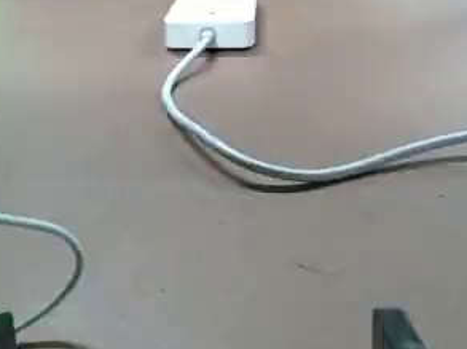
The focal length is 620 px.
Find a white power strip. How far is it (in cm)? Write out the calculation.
Location: (222, 8)
Opposite edges: (166, 16), (255, 16)
Apparent size = 255 - 166 = 89 px
Physical size: about 8.7 cm
Depth = focal length * physical size / apparent size = 620 * 8.7 / 89 = 60.6 cm
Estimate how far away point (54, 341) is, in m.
0.253
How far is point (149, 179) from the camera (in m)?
0.373
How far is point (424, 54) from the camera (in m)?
0.569
